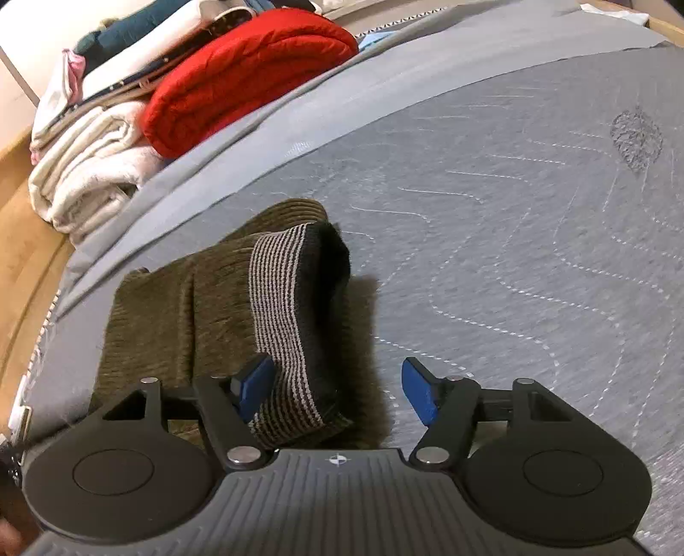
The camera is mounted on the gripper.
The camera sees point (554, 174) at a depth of 23.1 centimeters.
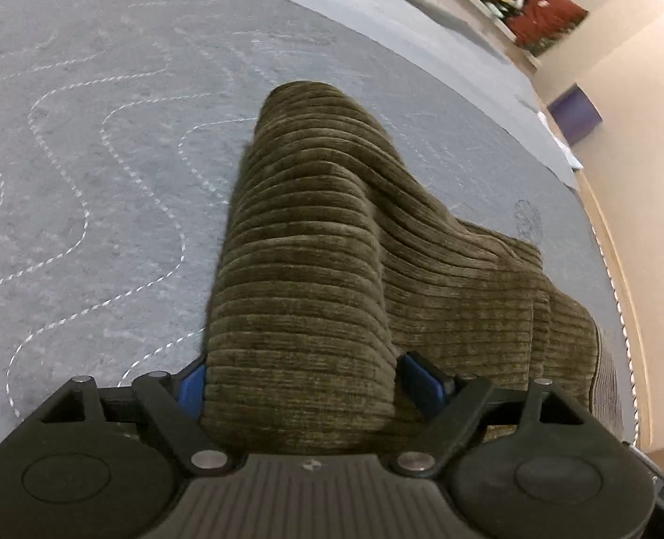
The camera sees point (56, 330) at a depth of 11.6 centimeters.
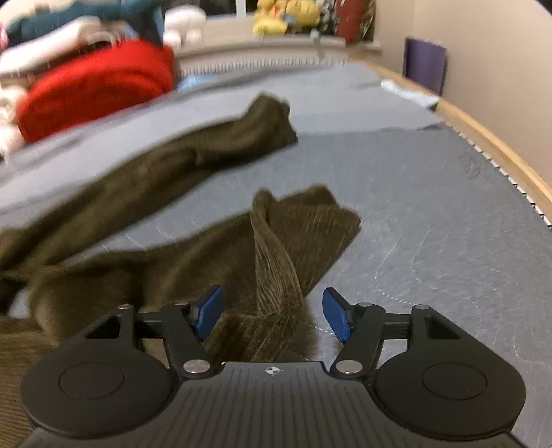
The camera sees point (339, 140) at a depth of 45.7 centimeters.
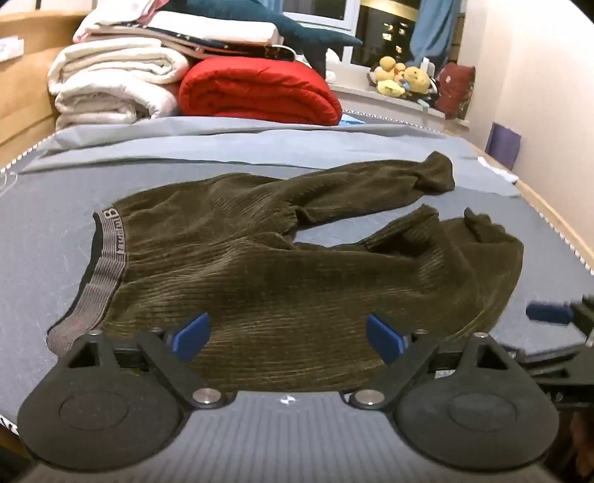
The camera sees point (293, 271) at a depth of 28.3 centimeters.
